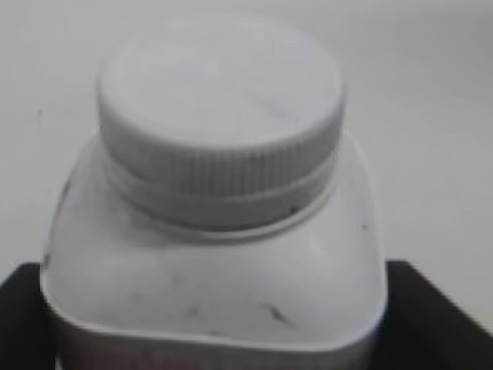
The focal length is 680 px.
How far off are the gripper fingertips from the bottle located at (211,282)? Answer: 0.025 m
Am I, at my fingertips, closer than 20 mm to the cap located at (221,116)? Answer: No
